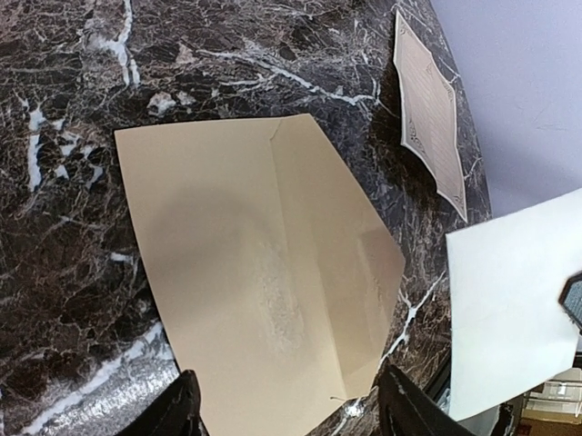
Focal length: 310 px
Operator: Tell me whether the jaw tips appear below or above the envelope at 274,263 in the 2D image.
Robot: Below.
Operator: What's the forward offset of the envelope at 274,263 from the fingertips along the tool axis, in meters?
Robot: Approx. 0.095 m.
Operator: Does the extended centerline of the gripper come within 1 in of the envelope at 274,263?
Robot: Yes
